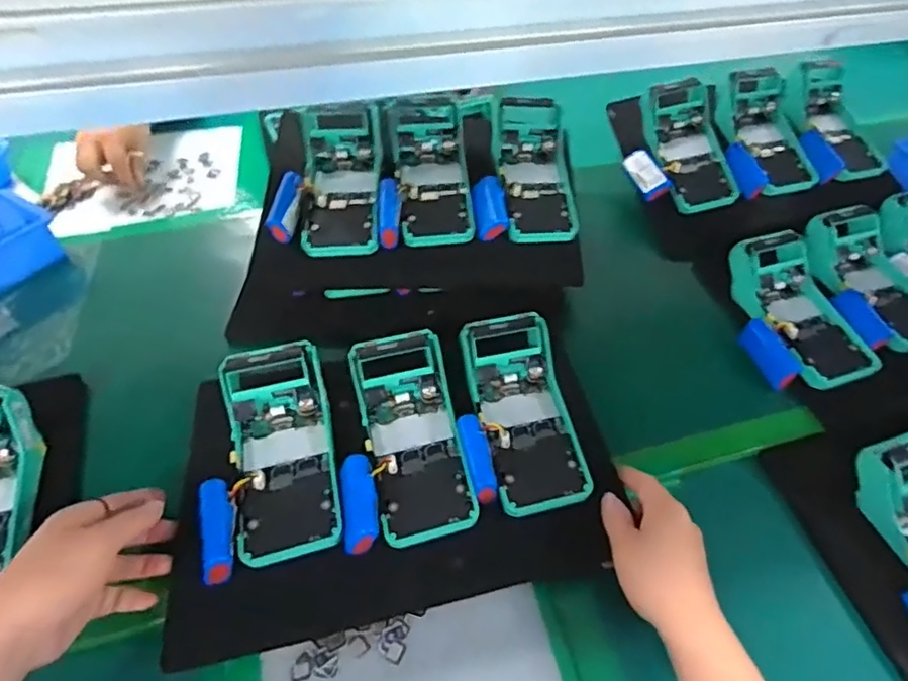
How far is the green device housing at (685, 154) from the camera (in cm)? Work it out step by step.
Opposite edges: (667, 82), (707, 211)
True size ~ 17.3 cm
Apparent size = sqrt((707 - 667)**2 + (211 - 82)**2) = 135 px
Focal length ~ 590 px
Depth = focal length * true size / apparent size = 590 * 17.3 / 135 = 75.6 cm
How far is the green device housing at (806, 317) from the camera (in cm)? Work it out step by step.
Opposite edges: (739, 241), (834, 388)
True size ~ 17.8 cm
Apparent size = sqrt((834 - 739)**2 + (388 - 241)**2) = 175 px
Depth = focal length * true size / apparent size = 590 * 17.8 / 175 = 60.0 cm
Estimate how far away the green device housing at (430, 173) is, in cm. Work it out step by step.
Opposite edges: (421, 99), (439, 246)
True size ~ 16.2 cm
Apparent size = sqrt((439 - 421)**2 + (246 - 99)**2) = 148 px
Depth = focal length * true size / apparent size = 590 * 16.2 / 148 = 64.6 cm
